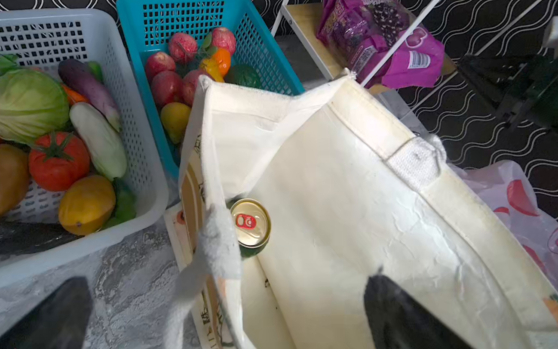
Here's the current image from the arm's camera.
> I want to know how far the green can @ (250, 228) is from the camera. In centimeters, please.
About 35.1cm.
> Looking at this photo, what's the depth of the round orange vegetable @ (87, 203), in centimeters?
About 31.7cm.
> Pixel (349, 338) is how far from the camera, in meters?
About 0.385m.
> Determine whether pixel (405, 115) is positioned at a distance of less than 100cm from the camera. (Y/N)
Y.
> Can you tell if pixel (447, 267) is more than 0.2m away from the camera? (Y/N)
Y.
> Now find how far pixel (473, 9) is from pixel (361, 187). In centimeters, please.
About 58.2cm.
